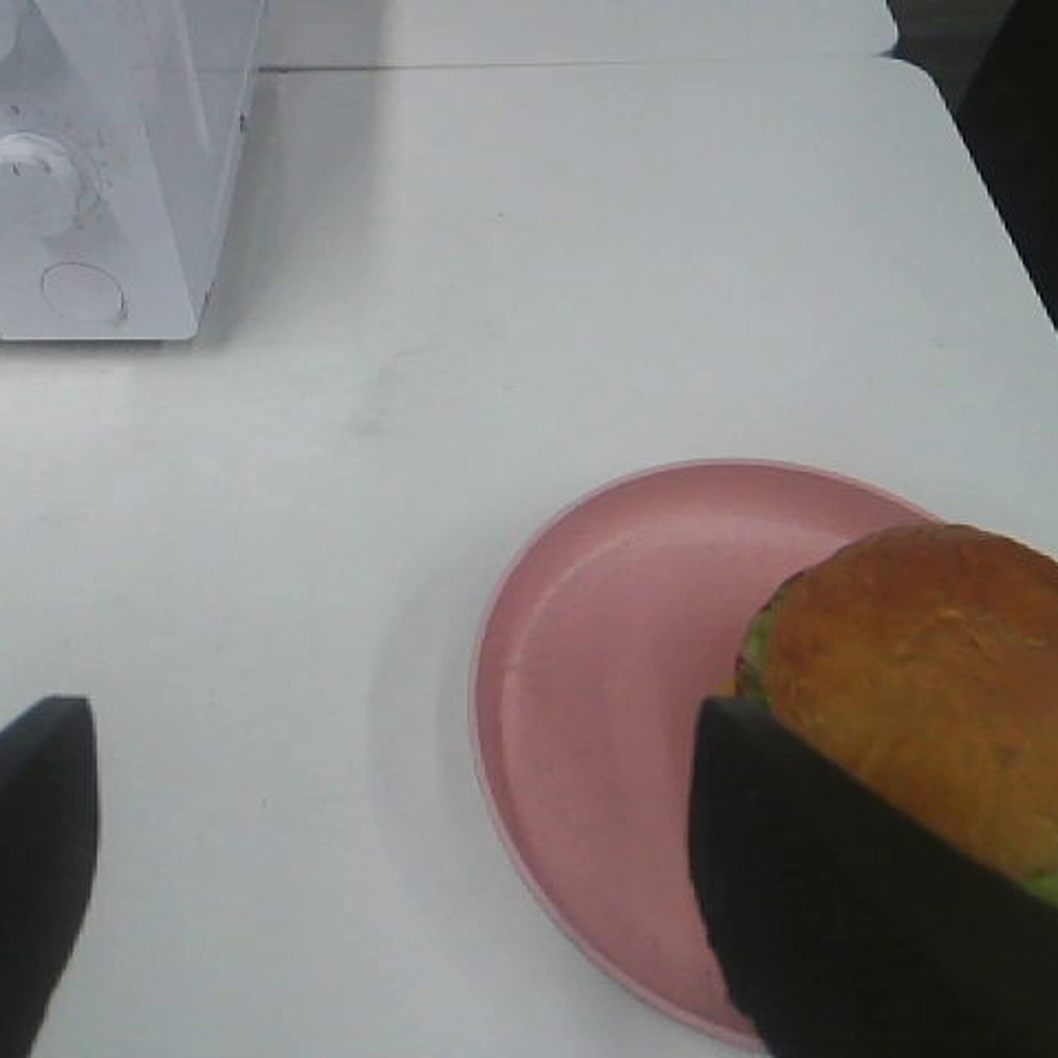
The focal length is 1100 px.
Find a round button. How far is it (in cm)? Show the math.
Pixel: (80, 292)
Endpoints: (42, 293), (122, 293)
Apparent size = 122 - 42 = 80 px
Physical size ≈ 3.5 cm
Distance from the camera = focal length · physical size / apparent size = 1100 · 3.5 / 80 = 48.1 cm
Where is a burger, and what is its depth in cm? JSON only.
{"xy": [933, 655], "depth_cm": 30.4}
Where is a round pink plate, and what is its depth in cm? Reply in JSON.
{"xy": [613, 627], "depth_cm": 42.0}
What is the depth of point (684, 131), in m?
0.628
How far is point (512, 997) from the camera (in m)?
0.345
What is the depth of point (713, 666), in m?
0.410
